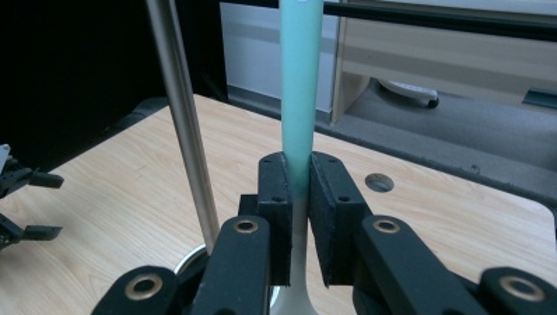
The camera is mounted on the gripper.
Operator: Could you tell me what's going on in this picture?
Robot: A black robot gripper is holding an upright utensil over a light wooden table, with a metal rod standing nearby and another gripper partly visible at the left.
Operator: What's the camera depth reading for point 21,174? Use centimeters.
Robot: 41.4 centimeters.
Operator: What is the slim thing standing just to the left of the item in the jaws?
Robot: A shiny metal rod
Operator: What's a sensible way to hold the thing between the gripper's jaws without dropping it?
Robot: Grip it firmly but gently, keeping it upright.
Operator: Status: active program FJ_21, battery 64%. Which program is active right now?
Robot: FJ_21
